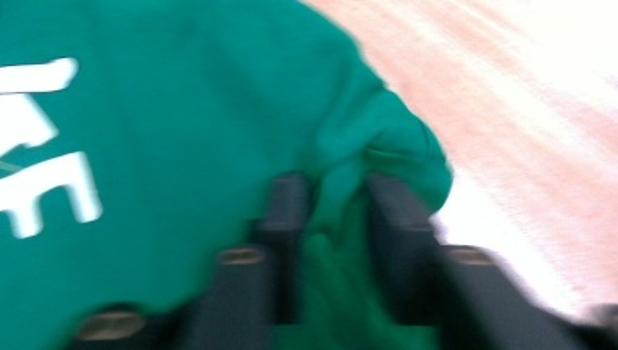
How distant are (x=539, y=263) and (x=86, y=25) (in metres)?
0.171

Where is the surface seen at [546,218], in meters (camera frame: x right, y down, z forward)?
(0.074, 0.014, 0.110)

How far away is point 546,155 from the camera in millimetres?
115

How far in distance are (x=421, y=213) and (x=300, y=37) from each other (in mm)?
70

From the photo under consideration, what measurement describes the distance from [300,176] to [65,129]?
0.078 m

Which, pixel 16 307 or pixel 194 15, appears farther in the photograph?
pixel 194 15

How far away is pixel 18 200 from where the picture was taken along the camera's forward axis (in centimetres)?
10.2

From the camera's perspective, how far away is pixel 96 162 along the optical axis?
10.5 cm

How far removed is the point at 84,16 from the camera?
12.4 centimetres

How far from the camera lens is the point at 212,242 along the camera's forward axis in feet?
0.315

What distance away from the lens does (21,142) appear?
10.8 centimetres

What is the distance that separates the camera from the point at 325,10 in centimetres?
12.2

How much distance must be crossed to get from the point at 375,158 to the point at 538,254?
0.060 metres

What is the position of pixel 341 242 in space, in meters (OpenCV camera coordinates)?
(0.009, 0.018, 0.093)

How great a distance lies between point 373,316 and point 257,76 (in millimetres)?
77

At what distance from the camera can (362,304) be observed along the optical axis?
88 mm

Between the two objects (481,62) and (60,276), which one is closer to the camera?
(60,276)

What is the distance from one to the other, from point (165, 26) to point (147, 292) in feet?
0.290

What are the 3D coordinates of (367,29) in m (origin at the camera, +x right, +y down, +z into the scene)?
(0.022, -0.054, 0.131)

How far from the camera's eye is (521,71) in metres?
0.122
